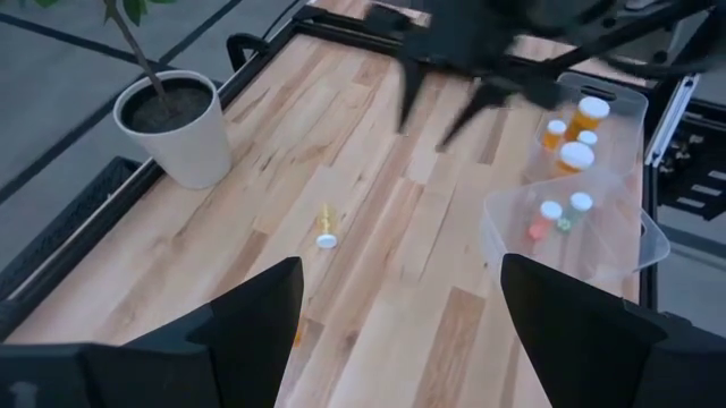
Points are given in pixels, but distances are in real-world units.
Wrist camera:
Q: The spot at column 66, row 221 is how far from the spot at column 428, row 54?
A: approx 96.1 cm
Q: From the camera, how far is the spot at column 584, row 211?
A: I'd say 49.0 cm.
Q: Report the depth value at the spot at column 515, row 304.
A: 9.7 cm from the camera.
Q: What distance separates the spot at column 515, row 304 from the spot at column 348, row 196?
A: ~48.8 cm
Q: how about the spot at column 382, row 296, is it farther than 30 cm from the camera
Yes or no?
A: Yes.
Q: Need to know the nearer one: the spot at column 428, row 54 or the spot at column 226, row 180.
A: The spot at column 428, row 54, by the look of it.
